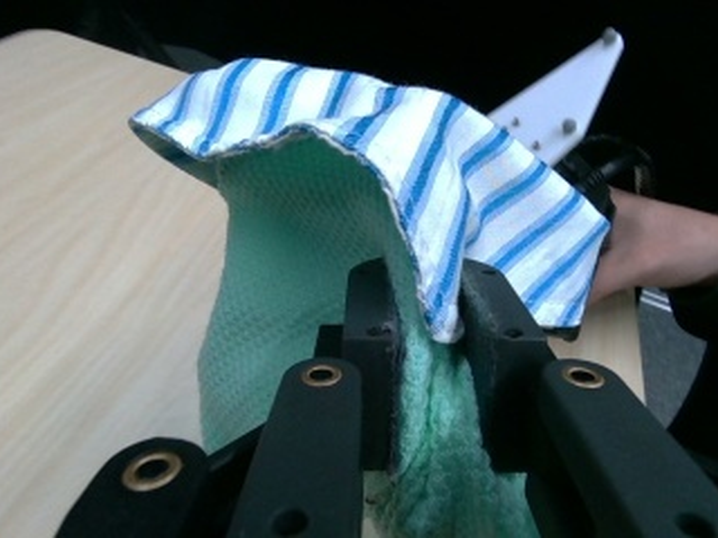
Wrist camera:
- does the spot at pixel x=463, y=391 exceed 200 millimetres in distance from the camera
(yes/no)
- No
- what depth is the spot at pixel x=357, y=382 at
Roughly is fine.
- It's 69 millimetres away.
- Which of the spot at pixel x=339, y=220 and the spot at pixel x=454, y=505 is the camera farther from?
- Probably the spot at pixel x=339, y=220.
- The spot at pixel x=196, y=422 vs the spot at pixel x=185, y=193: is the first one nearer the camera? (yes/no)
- Yes
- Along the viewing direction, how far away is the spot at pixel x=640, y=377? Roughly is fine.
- Roughly 309 millimetres.
